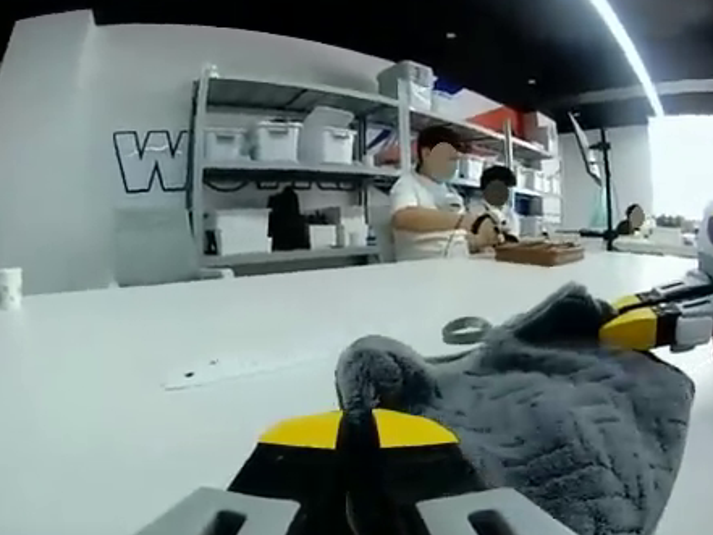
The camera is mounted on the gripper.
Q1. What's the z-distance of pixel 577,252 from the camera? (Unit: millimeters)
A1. 1115 mm

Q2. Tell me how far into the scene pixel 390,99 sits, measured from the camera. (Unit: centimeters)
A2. 245.2 cm

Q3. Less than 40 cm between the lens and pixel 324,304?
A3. No

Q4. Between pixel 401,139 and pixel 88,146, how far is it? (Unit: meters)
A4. 2.332 m

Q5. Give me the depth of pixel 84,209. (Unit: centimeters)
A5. 177.9 cm

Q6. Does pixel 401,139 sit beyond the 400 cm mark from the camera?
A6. No

